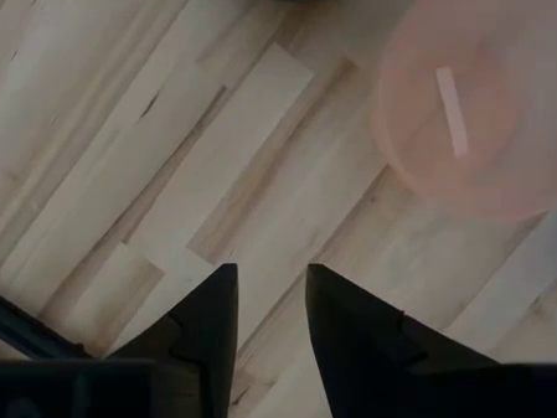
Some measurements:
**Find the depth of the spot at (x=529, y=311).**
384 millimeters

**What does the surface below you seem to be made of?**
Wood

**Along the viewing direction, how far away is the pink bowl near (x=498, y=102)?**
352 millimeters

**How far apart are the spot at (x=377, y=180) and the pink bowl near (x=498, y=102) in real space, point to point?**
118 millimeters

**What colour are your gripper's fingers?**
Black

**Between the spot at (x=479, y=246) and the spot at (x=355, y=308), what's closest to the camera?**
The spot at (x=355, y=308)

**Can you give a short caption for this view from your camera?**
Open gripper above a surface with a round dish

